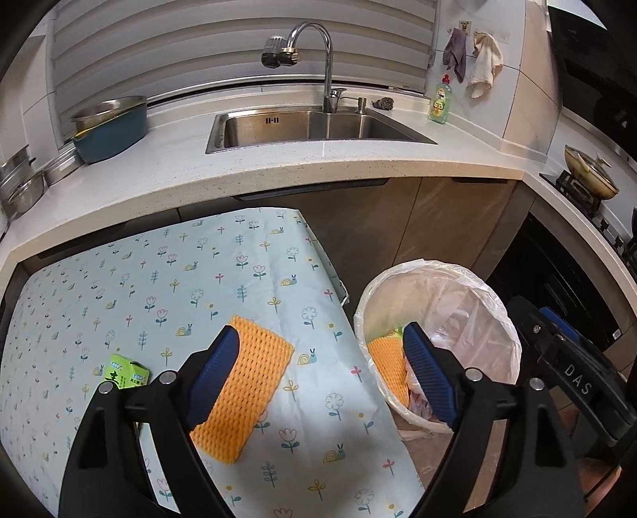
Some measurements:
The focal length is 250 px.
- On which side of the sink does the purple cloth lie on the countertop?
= The purple cloth is not lying on the countertop; it is hanging on the wall to the right of the sink.
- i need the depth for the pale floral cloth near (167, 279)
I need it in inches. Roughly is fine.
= 11
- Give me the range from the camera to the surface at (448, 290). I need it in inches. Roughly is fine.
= 14
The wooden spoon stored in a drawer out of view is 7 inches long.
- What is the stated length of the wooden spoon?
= 7 inches
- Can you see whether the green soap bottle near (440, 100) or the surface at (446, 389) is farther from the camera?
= green soap bottle near (440, 100)
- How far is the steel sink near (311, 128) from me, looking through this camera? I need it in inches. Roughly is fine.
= 31
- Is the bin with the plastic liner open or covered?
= Open
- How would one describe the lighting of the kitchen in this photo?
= Bright and fairly even
